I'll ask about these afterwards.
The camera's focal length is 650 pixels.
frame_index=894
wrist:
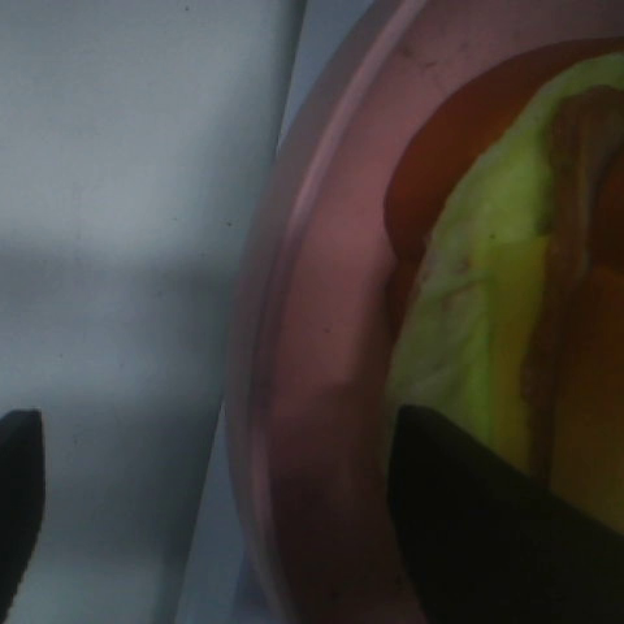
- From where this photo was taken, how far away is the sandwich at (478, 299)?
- About 0.128 metres.
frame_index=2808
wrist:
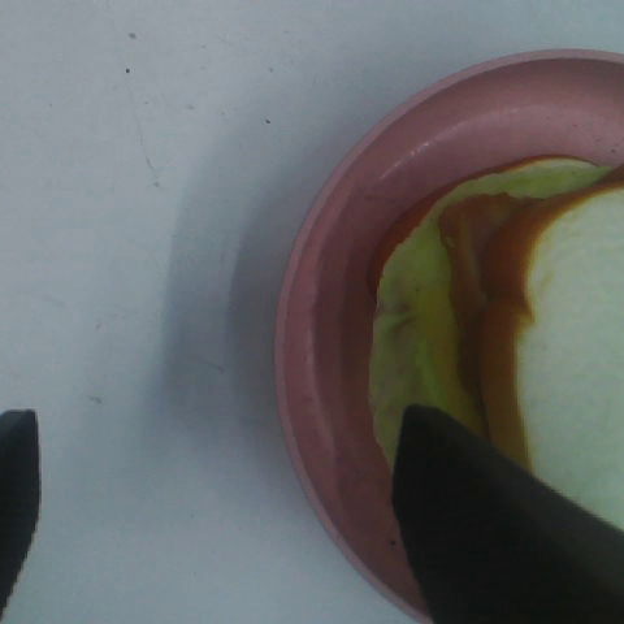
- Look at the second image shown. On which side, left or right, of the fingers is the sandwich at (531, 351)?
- Right.
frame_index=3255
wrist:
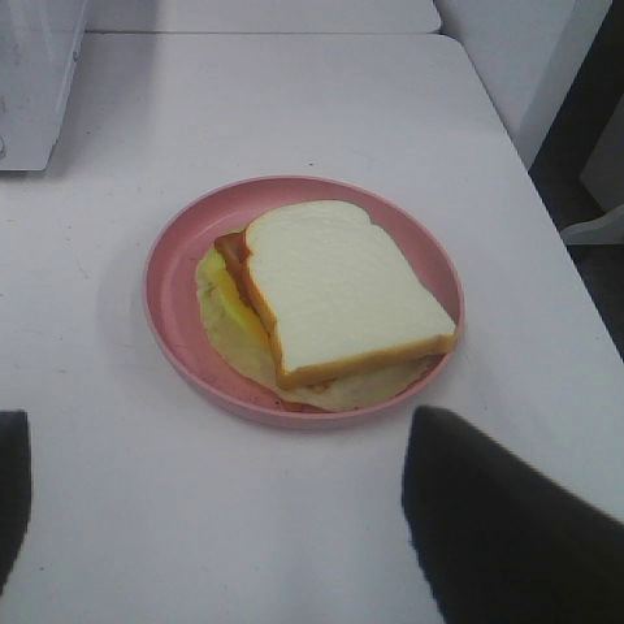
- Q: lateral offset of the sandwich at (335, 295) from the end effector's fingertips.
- Right: 0.077 metres.
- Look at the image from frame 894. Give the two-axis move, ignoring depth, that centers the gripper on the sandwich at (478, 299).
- Right: 0.051 metres, up: 0.024 metres.
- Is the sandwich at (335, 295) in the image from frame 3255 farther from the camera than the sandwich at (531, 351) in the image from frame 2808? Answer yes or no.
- Yes.
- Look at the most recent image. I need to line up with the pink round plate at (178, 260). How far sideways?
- Left: 0.021 metres.
